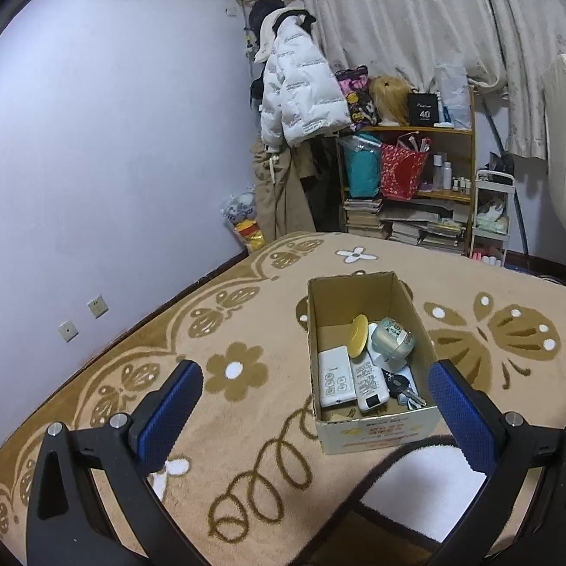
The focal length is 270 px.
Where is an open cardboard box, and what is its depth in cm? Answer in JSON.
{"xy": [409, 426], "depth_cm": 25.7}
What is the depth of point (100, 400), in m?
0.360
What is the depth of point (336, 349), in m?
0.415
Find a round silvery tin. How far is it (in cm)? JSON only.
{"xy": [392, 340], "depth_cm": 32.0}
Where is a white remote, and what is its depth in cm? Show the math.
Location: (368, 383)
Opposite edges: (354, 386), (384, 376)
Size in pixels = √((384 - 354)² + (386 - 376)²) = 32 px
Actual size ≈ 4.1 cm
Distance from the camera = focal length · actual size / size in pixels = 270 · 4.1 / 32 = 34.6 cm
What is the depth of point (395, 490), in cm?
24.3
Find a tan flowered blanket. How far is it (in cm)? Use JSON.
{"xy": [250, 305], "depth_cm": 57.2}
